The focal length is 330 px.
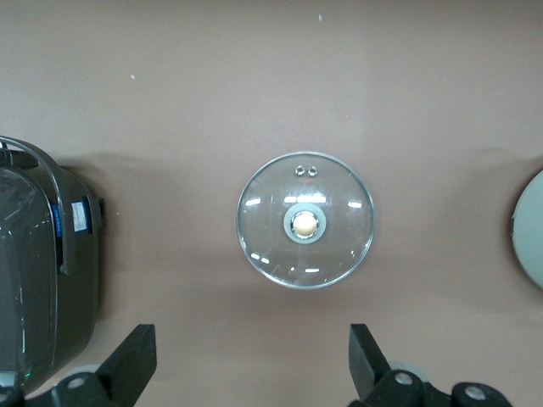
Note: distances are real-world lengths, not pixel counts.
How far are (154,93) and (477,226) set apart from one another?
1.978ft

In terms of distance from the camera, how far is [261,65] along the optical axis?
0.558m

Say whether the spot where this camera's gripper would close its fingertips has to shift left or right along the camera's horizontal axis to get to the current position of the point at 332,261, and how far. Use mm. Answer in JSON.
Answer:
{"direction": "right", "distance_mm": 112}

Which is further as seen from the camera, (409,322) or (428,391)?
(409,322)

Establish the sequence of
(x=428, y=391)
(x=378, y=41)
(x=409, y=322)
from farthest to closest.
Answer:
(x=409, y=322) → (x=378, y=41) → (x=428, y=391)

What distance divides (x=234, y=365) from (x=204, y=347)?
0.065 meters

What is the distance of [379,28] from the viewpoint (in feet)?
1.772

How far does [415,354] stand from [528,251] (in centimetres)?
25.3

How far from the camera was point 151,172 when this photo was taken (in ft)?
1.925

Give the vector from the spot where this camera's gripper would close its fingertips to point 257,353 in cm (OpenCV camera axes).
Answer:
(-2.0, 20.6, 43.8)

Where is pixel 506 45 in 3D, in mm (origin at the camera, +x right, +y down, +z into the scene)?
(378, -263, 530)

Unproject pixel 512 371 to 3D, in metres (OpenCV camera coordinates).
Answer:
(0.419, 0.289, 0.574)

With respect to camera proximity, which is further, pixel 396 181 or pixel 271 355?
pixel 271 355

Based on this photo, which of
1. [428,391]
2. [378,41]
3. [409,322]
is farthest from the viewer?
[409,322]

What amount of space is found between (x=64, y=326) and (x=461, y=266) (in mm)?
645

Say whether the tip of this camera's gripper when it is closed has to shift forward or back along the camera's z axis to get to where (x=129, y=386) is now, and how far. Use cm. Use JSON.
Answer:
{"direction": "back", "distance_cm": 4.0}

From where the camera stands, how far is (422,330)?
578mm

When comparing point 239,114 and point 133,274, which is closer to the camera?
point 239,114

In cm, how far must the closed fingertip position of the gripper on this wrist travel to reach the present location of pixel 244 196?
42.2

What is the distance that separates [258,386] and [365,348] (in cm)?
56.1

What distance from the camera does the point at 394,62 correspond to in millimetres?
543

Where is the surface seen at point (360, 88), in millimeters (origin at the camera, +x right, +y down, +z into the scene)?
(145, -199, 551)

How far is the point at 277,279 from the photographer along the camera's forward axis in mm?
585

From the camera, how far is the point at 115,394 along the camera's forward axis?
0.115 meters

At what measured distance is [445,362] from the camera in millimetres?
580

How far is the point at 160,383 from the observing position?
0.621m

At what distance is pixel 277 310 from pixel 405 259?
0.244 m
